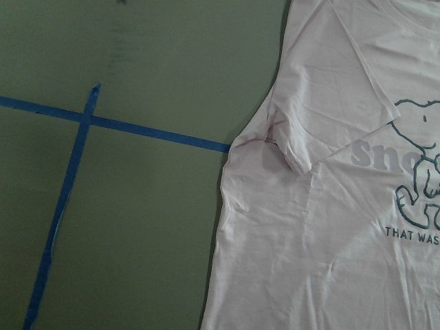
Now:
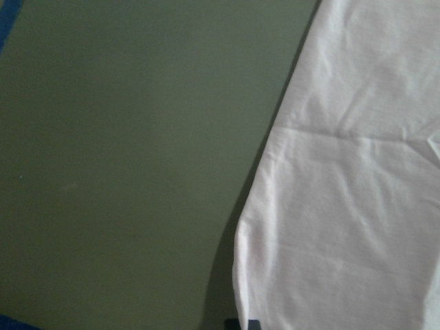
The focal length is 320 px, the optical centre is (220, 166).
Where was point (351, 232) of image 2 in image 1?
out of view
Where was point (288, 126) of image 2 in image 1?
out of view
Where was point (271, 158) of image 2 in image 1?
out of view
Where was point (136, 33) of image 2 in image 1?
out of view
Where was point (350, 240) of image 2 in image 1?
out of view
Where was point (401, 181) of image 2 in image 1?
out of view
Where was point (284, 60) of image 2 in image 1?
out of view
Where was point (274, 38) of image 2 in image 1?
out of view
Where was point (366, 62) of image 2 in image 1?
out of view
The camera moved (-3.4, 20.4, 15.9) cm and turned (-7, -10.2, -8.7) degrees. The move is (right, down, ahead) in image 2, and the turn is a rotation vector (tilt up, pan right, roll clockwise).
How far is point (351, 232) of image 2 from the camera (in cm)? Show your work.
In image 1: out of view, so can't triangulate
Depth by eye: about 16.6 cm
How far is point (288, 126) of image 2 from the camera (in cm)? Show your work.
In image 1: out of view, so can't triangulate
Depth by eye: about 16.9 cm
